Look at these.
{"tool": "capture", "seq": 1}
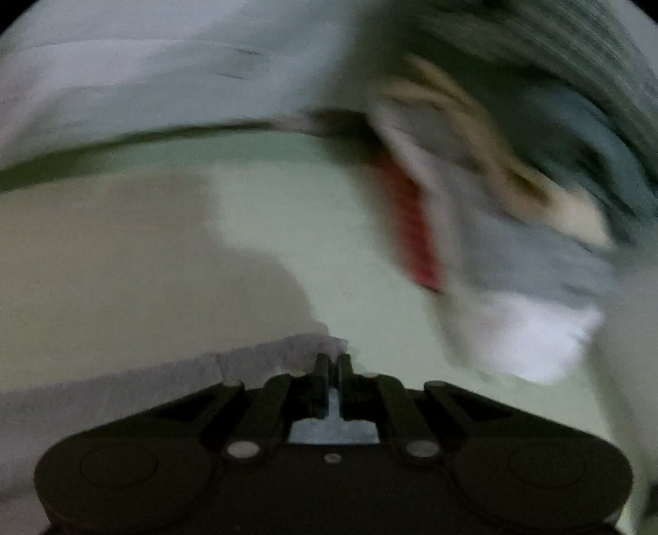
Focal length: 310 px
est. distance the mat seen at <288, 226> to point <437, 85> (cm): 20.8
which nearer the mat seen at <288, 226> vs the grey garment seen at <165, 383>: grey garment
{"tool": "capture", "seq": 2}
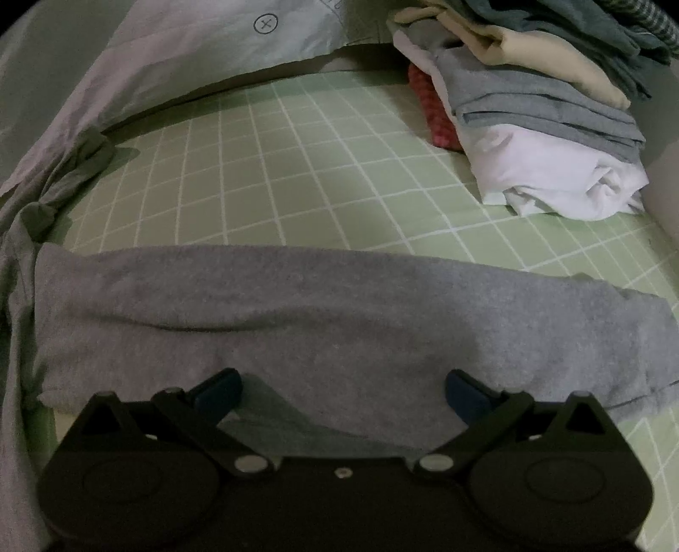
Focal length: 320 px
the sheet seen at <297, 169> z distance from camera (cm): 24.4
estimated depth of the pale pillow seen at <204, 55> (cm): 24.8
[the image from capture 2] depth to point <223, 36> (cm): 23.7
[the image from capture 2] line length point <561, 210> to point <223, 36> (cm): 37.5
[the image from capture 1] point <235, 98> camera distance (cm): 22.0
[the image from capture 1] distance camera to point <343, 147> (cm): 36.6
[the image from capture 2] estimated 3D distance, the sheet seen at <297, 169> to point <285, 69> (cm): 25.0
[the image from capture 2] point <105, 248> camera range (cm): 19.8
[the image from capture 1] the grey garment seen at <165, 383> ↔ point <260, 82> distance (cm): 24.3
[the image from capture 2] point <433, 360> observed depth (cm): 15.8
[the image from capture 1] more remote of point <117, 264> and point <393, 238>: point <393, 238>
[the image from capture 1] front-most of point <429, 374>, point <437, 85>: point <429, 374>
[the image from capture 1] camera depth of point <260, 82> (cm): 21.7
